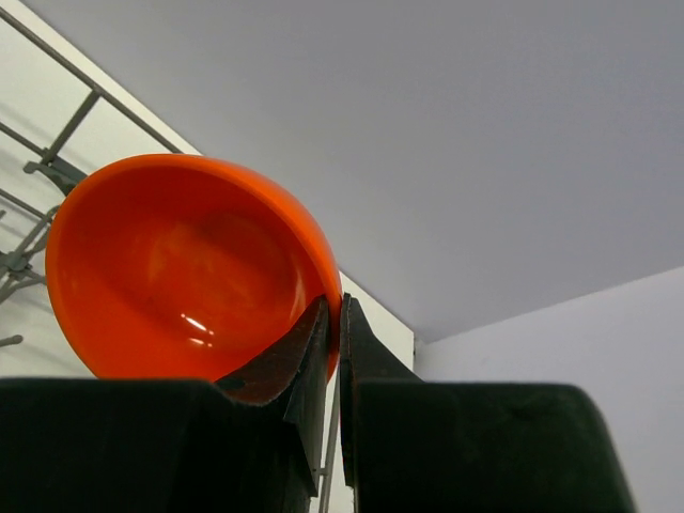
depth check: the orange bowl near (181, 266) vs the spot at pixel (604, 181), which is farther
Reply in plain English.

The spot at pixel (604, 181) is further.

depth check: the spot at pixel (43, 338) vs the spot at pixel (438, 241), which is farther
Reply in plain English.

The spot at pixel (438, 241) is further.

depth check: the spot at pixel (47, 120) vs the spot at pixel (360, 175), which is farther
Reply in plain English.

The spot at pixel (360, 175) is further.

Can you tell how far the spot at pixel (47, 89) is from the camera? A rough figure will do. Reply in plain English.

It's roughly 0.37 metres from the lens.

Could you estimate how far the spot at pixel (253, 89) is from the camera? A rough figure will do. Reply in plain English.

It's 0.43 metres away.

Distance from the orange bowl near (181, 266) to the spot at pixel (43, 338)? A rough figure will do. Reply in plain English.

Roughly 0.19 metres in a straight line.

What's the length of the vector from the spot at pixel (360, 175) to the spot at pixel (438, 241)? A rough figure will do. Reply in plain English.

That's roughly 0.14 metres.

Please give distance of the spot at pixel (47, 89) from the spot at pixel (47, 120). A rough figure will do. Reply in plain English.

Roughly 0.03 metres in a straight line.

